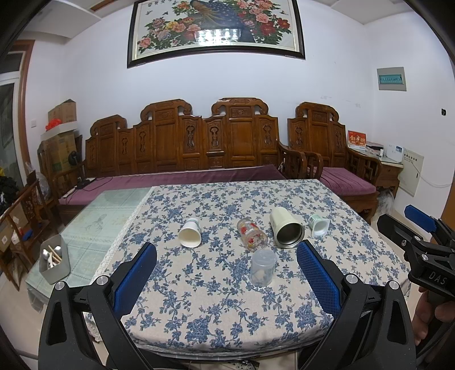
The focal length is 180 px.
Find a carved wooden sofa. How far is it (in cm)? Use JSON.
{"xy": [182, 148], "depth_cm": 154.7}
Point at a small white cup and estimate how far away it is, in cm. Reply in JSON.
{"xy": [319, 224], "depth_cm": 51.9}
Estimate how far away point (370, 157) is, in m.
1.171
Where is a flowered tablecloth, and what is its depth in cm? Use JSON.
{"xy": [215, 307], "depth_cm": 32.9}
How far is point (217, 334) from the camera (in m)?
0.266
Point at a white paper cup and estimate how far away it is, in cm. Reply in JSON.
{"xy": [190, 233], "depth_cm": 49.8}
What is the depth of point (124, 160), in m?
1.548
